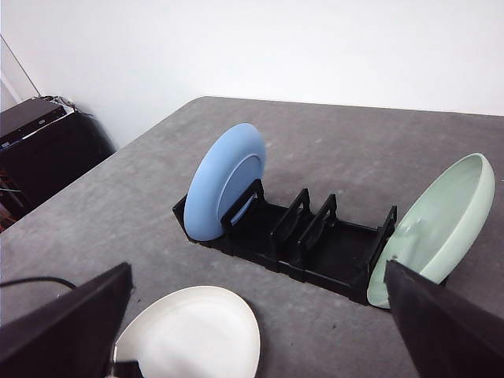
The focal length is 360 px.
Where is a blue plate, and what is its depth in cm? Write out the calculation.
Position in the image: (231, 164)
Edges: (187, 233), (258, 130)
Apparent size = √((258 − 187)² + (233 − 130)²) = 125 px
True size ≈ 18.7 cm
Depth = focal length × true size / apparent size = 360 × 18.7 / 125 = 53.9 cm
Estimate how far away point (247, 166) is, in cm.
54.1
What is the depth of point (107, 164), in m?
0.951
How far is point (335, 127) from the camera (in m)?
0.801
